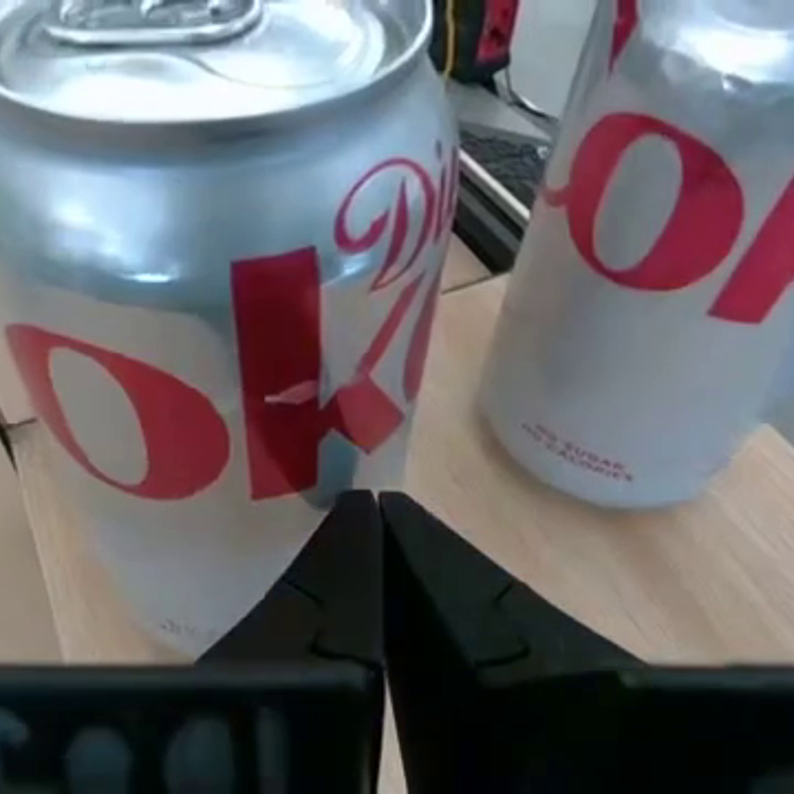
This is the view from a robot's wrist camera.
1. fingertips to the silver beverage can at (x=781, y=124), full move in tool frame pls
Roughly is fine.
right 0.06m, then up 0.06m, then forward 0.01m
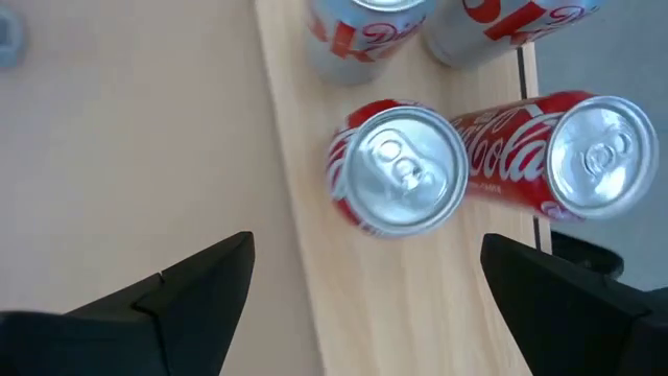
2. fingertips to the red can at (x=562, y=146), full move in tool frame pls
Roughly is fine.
right 0.09m, then up 0.02m, then forward 0.05m
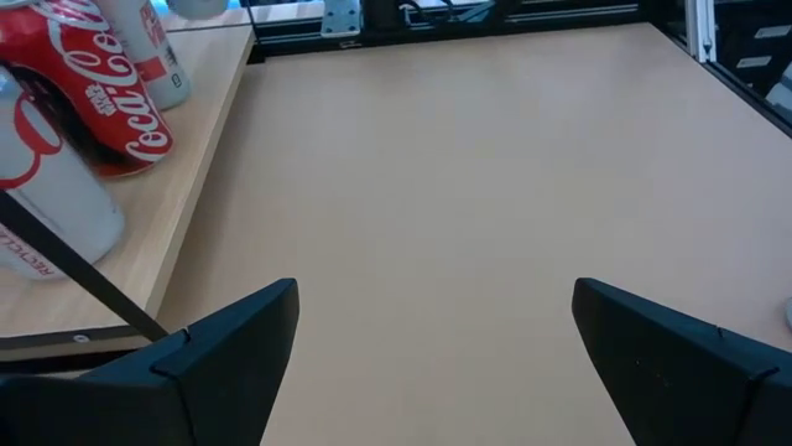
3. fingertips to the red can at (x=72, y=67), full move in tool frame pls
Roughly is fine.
left 0.20m, then up 0.06m, then forward 0.15m
